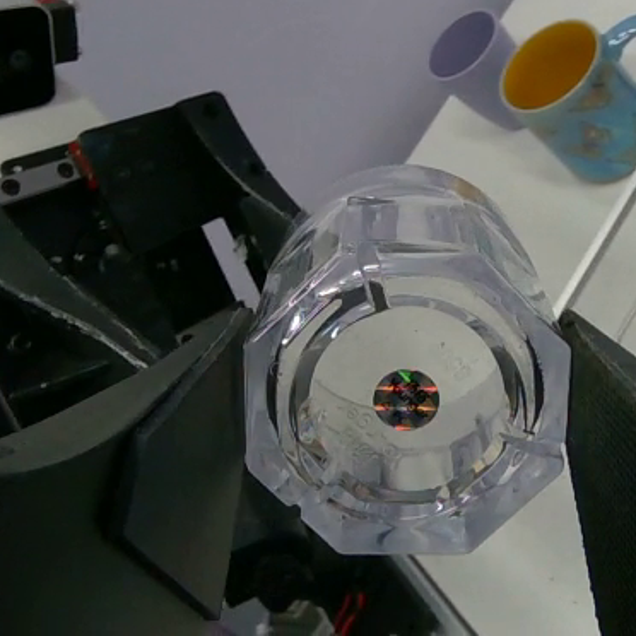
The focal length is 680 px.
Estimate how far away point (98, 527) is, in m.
0.07
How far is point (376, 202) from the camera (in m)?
0.15
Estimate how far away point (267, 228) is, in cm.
25.0
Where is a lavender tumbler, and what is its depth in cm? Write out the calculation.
Pixel: (471, 53)
Edges: (462, 100), (513, 42)
Span in the image = sqrt((513 - 462)^2 + (100 - 42)^2) = 77 px
Actual span ≈ 6.7 cm
Distance from the camera = focal length * actual span / span in the image = 680 * 6.7 / 77 = 59.2 cm
